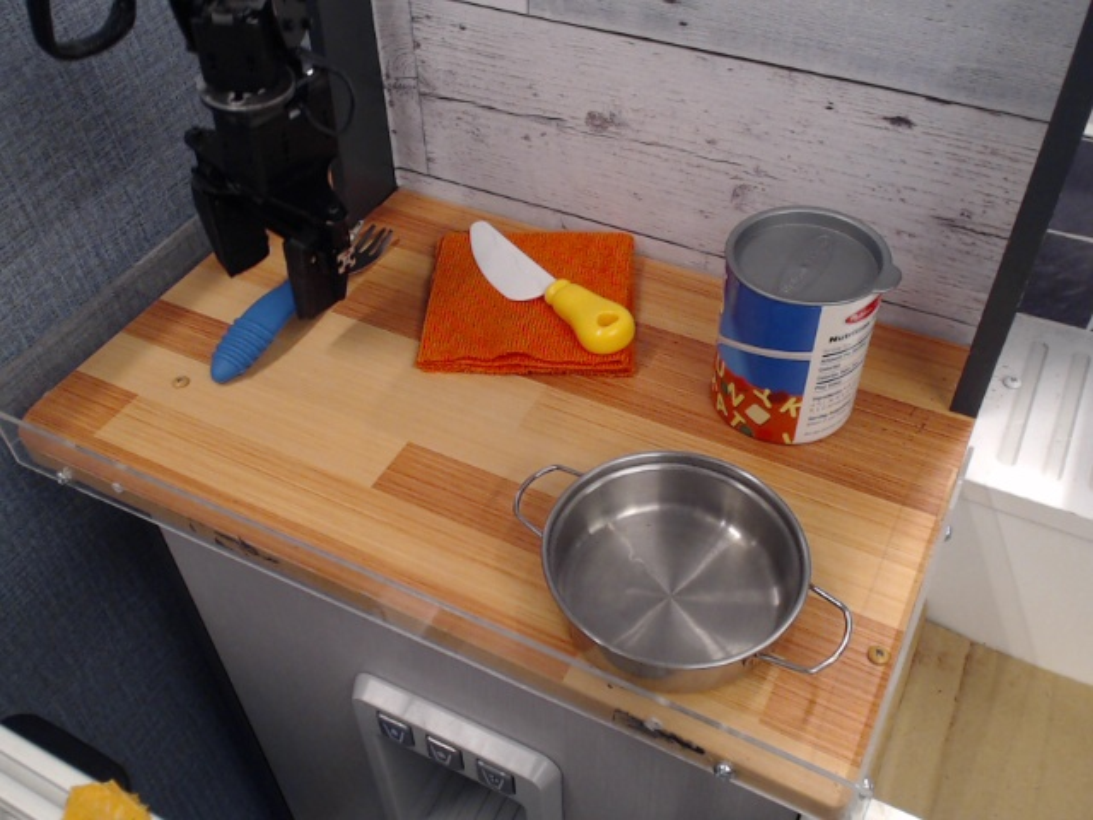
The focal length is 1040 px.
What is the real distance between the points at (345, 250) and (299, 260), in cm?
2.1
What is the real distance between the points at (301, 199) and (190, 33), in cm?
7.9
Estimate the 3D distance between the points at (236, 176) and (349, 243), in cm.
5.8
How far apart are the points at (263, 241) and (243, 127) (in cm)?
10.0
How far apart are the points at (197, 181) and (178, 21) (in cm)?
9.0
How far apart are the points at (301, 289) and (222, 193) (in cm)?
6.3
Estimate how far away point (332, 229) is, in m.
0.455
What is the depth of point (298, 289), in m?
0.482
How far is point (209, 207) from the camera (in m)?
0.491
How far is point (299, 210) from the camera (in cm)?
45.3
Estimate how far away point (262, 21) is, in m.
0.409
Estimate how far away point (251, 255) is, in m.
0.528
